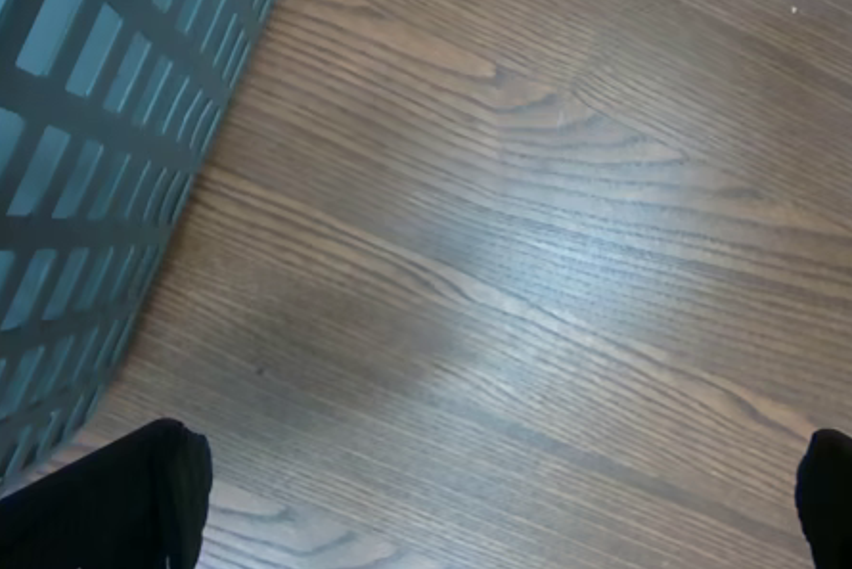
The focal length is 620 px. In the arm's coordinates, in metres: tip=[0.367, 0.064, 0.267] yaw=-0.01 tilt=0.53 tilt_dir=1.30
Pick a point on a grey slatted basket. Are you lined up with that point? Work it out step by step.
Grey slatted basket: at (77, 8)
Where the gripper would land: (426, 318)
Offset right in the picture ≈ -0.100 m
Offset up in the picture ≈ 0.096 m
Picture right, in the arm's axes = (cos(yaw), sin(yaw)) = (cos(-0.01), sin(-0.01)) = (1.000, -0.010)
Picture up, in the arm's axes = (-sin(yaw), cos(yaw)) = (0.010, 1.000)
Move = offset right · picture right + offset up · picture up = -0.100 · (1.000, -0.010) + 0.096 · (0.010, 1.000) = (-0.099, 0.097) m
Goal = tip + move = (0.367, 0.064) + (-0.099, 0.097) = (0.268, 0.161) m
Length of the move = √((-0.099)² + 0.097²) = 0.139 m
Lined up (within 0.02 m)? 0.139 ≥ 0.02, so no
